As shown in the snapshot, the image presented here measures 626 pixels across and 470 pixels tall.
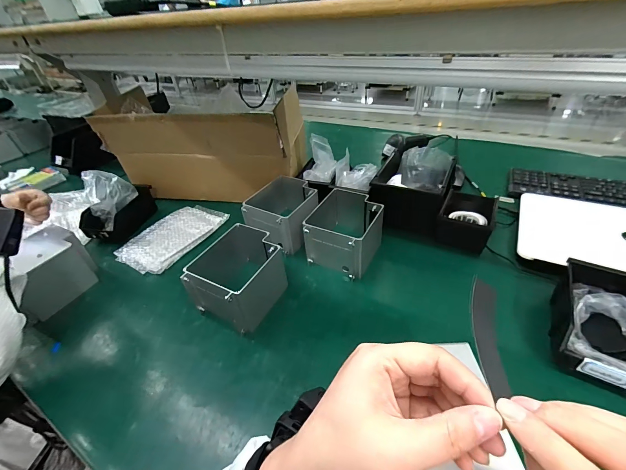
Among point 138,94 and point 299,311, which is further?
point 138,94

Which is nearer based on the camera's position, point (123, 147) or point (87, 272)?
point (87, 272)

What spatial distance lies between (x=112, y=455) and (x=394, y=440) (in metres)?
0.43

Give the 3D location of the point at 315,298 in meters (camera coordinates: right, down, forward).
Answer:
(0.004, 0.123, 0.565)

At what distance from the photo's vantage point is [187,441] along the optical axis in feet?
1.28

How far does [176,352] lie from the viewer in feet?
1.66

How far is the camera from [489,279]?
55.5 centimetres

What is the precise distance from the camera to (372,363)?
0.577 ft

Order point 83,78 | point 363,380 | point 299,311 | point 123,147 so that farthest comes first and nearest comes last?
point 83,78 > point 123,147 > point 299,311 > point 363,380

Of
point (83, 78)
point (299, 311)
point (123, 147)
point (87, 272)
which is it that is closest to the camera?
point (299, 311)

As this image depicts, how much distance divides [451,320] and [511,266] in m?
0.17

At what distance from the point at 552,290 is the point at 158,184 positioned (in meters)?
0.97

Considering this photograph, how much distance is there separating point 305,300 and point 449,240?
325 millimetres

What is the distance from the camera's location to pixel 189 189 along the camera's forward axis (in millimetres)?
865

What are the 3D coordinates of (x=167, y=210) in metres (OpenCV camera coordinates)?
(-0.428, -0.072, 0.857)

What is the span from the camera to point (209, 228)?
746mm

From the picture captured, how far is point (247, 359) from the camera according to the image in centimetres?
48.0

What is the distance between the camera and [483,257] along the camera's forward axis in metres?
0.59

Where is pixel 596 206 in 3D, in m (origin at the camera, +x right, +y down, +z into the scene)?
(0.626, -0.064, 0.646)

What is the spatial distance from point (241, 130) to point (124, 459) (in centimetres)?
61.8

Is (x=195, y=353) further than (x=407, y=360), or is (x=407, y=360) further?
(x=195, y=353)

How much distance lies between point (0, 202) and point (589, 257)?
1.07 metres

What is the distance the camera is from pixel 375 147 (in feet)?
3.56
